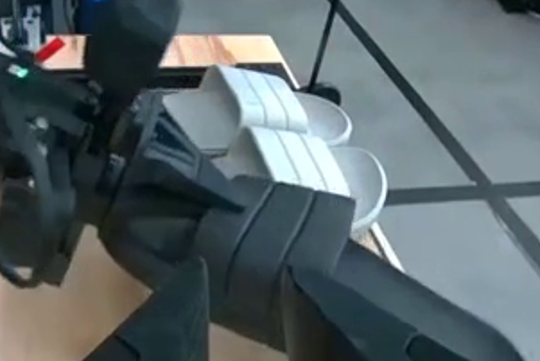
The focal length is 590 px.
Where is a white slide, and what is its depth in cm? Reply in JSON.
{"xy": [284, 157], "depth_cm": 47.2}
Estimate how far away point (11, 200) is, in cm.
25.0
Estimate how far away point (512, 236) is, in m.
1.896
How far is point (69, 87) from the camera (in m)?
0.300
